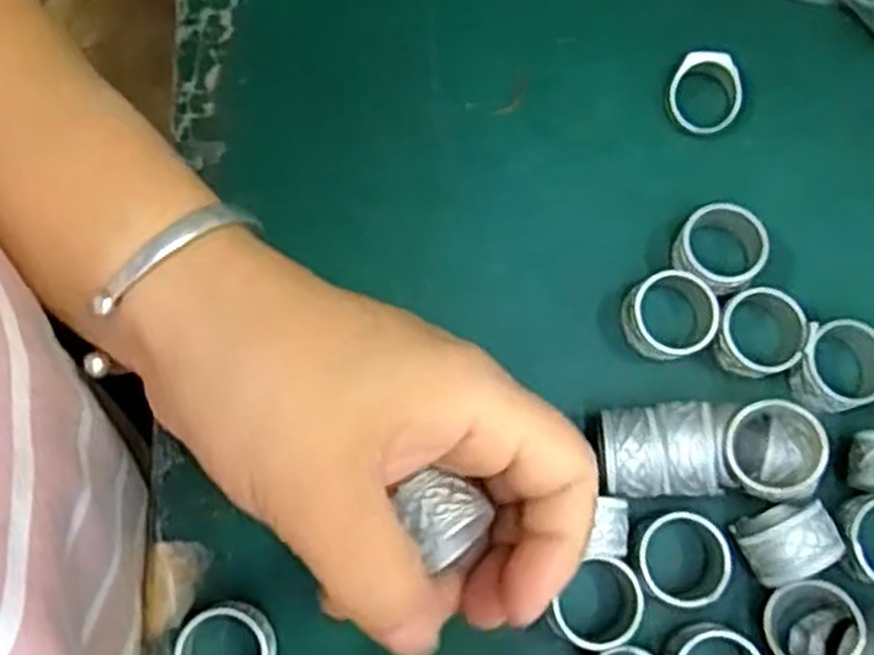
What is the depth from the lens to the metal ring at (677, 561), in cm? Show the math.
Edges: (684, 509), (684, 611)
True size across the view ~ 3.1 cm
Size in the image = 611 - 509 = 102 px
Focal length ~ 920 px
Distance = focal length * true size / size in the image = 920 * 3.1 / 102 = 28.0 cm
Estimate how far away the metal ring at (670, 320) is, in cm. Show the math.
Edges: (620, 314), (721, 315)
True size across the view ~ 3.3 cm
Size in the image = sqrt((721 - 620)**2 + (315 - 314)**2) = 101 px
Distance = focal length * true size / size in the image = 920 * 3.3 / 101 = 30.1 cm
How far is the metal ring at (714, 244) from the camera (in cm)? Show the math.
Edges: (684, 219), (763, 270)
True size across the view ~ 3.1 cm
Size in the image = sqrt((763 - 684)**2 + (270 - 219)**2) = 94 px
Distance = focal length * true size / size in the image = 920 * 3.1 / 94 = 30.3 cm
